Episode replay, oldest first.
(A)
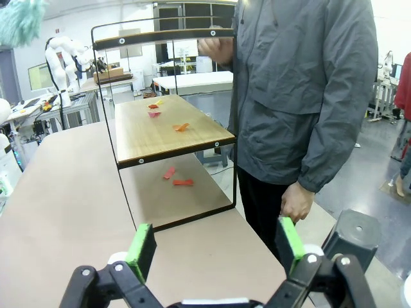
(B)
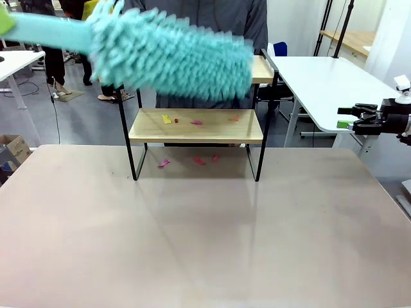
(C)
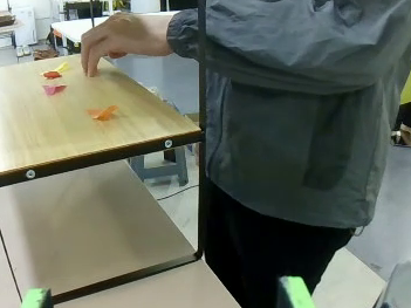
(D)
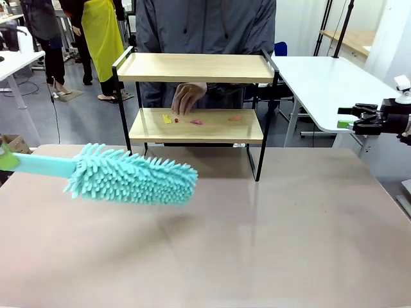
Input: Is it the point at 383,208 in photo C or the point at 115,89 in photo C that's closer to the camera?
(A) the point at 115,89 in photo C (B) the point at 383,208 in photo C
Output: A
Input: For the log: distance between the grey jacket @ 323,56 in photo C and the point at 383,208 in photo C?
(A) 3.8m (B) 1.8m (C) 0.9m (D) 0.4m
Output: B
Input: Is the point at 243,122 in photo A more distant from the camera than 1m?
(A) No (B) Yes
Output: A
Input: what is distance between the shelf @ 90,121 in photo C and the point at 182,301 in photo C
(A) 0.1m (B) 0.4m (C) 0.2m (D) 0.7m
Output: C
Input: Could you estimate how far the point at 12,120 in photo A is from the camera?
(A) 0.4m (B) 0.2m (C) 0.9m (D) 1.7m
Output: D
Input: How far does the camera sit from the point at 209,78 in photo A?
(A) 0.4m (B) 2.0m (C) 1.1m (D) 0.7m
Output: B
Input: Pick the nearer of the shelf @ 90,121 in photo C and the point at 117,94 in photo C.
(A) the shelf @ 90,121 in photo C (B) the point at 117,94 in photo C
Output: A
